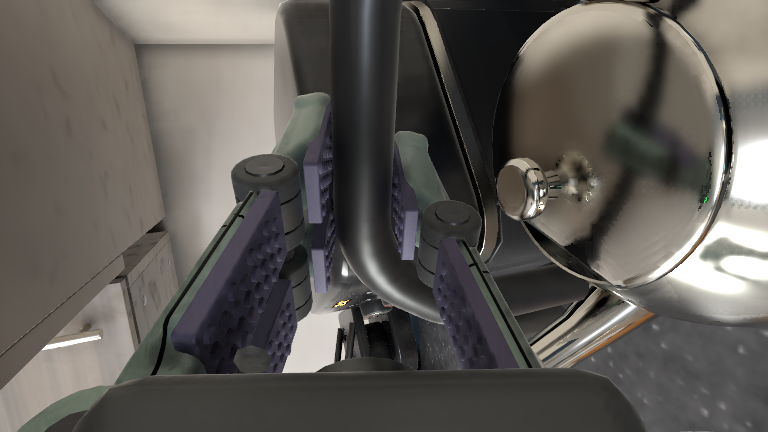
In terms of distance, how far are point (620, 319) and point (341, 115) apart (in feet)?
0.578

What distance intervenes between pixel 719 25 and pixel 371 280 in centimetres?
12.4

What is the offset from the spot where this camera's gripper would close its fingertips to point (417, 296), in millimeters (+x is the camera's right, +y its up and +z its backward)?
(19, -42, -15)

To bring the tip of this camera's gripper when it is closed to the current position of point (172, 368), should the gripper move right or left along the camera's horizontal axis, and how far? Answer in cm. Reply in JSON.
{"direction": "left", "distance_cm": 2.2}

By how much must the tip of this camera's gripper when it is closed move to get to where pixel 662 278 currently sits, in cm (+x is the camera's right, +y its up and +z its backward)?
(9.9, -3.3, -0.1)

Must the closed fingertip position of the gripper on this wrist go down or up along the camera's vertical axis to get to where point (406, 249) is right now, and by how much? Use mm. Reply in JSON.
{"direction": "down", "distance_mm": 21}

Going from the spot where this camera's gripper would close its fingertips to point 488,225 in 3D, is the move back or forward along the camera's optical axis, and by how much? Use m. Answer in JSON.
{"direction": "forward", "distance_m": 0.169}

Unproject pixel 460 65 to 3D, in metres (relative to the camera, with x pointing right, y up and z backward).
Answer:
(0.065, 0.127, -0.341)

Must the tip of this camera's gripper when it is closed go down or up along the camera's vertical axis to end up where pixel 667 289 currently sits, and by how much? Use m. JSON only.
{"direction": "down", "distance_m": 0.037}

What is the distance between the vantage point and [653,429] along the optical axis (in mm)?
395

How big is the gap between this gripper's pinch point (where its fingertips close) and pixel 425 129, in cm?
18.9

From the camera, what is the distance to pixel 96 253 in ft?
1.296

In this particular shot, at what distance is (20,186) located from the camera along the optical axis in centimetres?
27.8

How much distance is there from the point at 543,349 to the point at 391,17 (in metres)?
0.178

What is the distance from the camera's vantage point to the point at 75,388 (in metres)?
0.459

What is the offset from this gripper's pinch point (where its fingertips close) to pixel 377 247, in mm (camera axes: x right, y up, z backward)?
(5, -22, 2)

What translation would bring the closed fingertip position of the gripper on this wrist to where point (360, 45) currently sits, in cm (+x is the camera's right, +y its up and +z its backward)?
(0.1, 3.0, 3.2)

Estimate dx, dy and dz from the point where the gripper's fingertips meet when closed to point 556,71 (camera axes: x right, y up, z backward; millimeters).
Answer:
(69, 40, -14)

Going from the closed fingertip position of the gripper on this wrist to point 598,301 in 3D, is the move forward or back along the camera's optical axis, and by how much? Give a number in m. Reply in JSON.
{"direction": "forward", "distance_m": 0.073}

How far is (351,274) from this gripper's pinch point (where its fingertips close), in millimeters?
156
